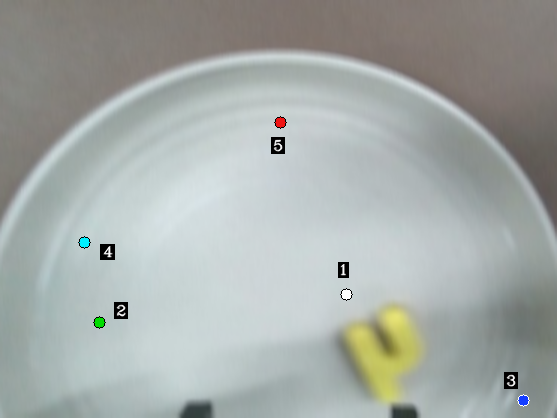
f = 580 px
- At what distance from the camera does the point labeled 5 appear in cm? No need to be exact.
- approximately 20 centimeters
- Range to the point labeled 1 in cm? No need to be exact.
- approximately 21 centimeters
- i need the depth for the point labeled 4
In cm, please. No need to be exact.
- approximately 20 centimeters
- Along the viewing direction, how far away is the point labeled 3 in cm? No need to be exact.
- approximately 20 centimeters
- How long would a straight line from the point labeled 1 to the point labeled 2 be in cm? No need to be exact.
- approximately 9 centimeters
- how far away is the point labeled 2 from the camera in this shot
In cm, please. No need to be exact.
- approximately 21 centimeters
